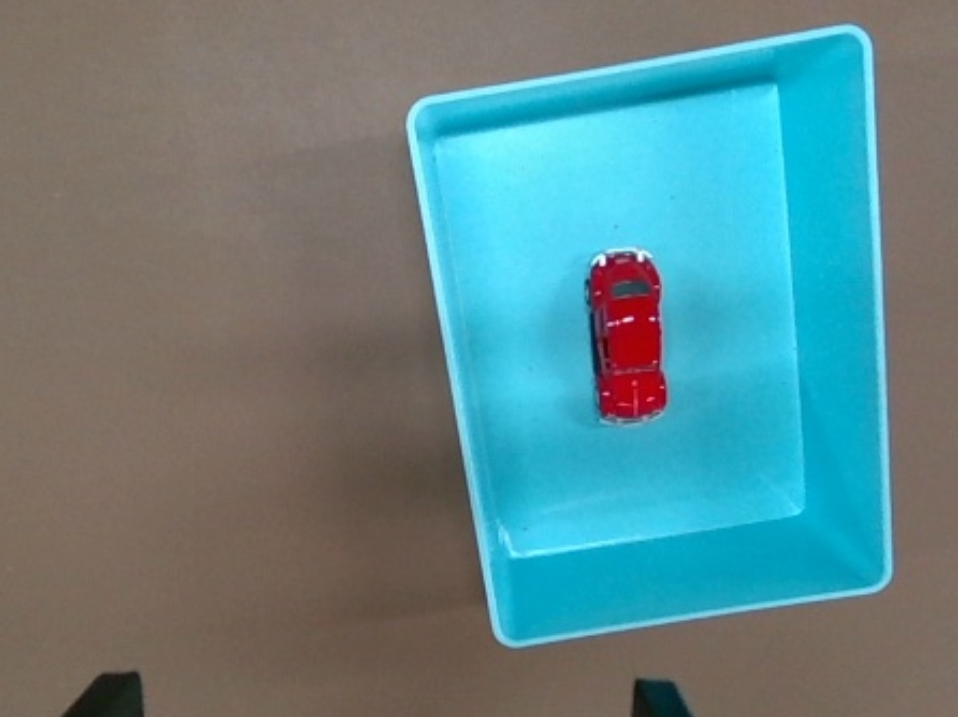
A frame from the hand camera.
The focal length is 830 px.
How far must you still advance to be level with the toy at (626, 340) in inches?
14.2 inches
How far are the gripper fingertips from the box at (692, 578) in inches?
16.1 inches
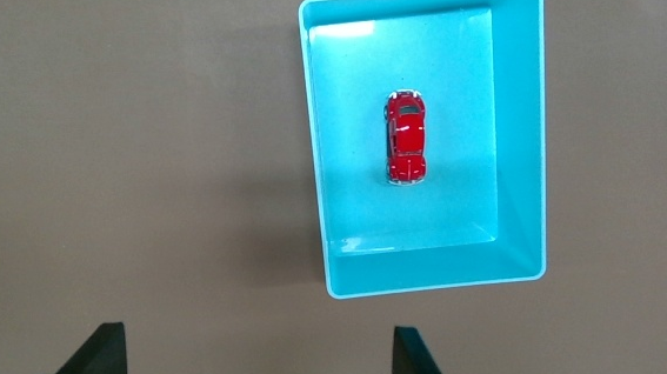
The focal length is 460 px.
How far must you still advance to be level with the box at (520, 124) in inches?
13.6 inches
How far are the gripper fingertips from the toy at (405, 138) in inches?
15.9 inches
